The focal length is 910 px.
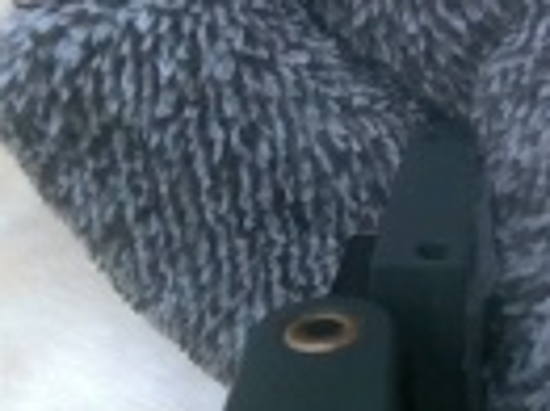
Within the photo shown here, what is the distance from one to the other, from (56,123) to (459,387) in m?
0.048

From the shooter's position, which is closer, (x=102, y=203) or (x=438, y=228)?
(x=438, y=228)

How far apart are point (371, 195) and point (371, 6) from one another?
0.019 metres

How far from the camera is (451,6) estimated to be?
0.088m

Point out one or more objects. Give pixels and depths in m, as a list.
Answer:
- folded grey terry cloth [522,23]: 0.085 m

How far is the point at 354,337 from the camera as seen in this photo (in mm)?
70

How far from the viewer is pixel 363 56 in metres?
0.095

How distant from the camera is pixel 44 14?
95mm

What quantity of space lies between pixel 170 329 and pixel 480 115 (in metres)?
0.040

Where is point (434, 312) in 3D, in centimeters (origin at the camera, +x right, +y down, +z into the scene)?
(1.3, 0.8, 7.1)

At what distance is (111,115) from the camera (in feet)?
0.309

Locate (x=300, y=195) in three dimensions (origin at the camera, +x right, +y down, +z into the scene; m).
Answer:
(0.003, -0.001, 0.093)

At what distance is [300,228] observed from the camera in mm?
94

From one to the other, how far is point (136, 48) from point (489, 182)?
0.120 feet

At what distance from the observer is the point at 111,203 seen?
0.321ft

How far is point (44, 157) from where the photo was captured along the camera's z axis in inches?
3.86
